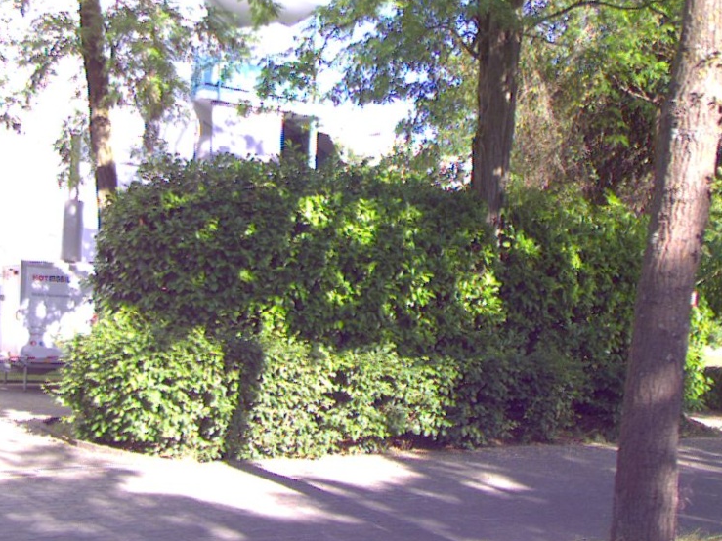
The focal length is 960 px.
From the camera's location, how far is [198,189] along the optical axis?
10.3 metres

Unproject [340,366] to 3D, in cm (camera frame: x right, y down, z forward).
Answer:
(-23, 96, 1001)

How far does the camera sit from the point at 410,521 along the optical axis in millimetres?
6872

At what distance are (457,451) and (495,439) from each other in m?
1.22

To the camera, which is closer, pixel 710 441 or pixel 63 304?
pixel 710 441

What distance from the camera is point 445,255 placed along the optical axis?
11377 millimetres

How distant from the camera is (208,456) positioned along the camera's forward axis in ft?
29.1

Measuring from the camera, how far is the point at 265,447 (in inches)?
379

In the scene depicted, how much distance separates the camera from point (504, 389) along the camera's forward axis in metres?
13.6

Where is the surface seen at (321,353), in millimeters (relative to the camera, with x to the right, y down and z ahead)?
(-412, 807, 9799)

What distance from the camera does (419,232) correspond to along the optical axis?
443 inches

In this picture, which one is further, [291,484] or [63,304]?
[63,304]

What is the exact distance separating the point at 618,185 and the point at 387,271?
6877 millimetres

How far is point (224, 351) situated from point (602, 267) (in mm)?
6119

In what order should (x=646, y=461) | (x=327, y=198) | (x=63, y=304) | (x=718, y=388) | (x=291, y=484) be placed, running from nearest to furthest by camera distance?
(x=646, y=461)
(x=291, y=484)
(x=327, y=198)
(x=63, y=304)
(x=718, y=388)

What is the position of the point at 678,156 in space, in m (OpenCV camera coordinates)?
(1.57, -0.54, 5.15)

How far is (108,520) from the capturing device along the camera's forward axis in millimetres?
6146

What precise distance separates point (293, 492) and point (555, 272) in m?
6.19

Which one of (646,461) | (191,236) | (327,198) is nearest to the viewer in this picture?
(646,461)

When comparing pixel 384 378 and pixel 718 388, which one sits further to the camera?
pixel 718 388

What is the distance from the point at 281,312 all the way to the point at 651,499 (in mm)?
5596

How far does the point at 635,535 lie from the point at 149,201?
684cm

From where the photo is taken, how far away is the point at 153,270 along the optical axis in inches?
397
